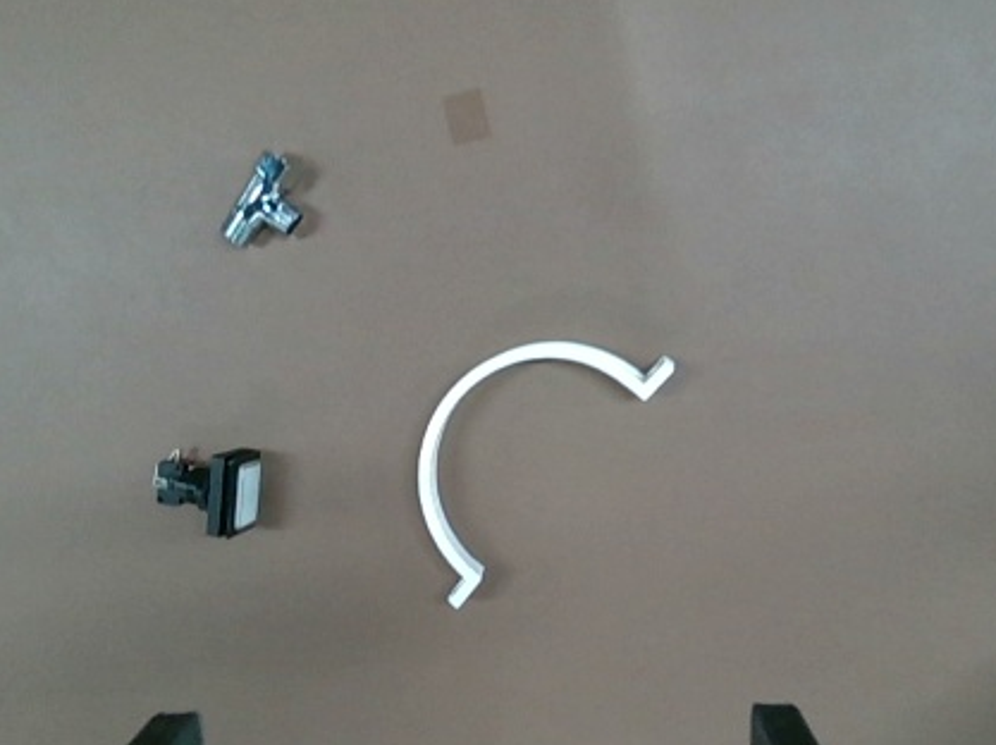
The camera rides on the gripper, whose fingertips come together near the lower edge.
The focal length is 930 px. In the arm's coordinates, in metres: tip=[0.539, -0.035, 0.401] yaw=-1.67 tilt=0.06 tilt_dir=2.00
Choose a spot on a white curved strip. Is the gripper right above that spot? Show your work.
White curved strip: at (433, 459)
Going straight down, the gripper lands at: (556, 401)
Offset right in the picture ≈ -0.075 m
Offset up in the picture ≈ -0.033 m
Picture right, in the arm's axes = (cos(yaw), sin(yaw)) = (cos(-1.67), sin(-1.67)) = (-0.099, -0.995)
Picture up, in the arm's axes = (-sin(yaw), cos(yaw)) = (0.995, -0.099)
Move = offset right × picture right + offset up × picture up = -0.075 × (-0.099, -0.995) + (-0.033) × (0.995, -0.099) = (-0.025, 0.078) m
Target = tip + move = (0.539, -0.035) + (-0.025, 0.078) = (0.514, 0.043) m
Length of the move = √((-0.025)² + 0.078²) = 0.082 m
Lined up (within 0.02 m)? 0.082 ≥ 0.02, so no
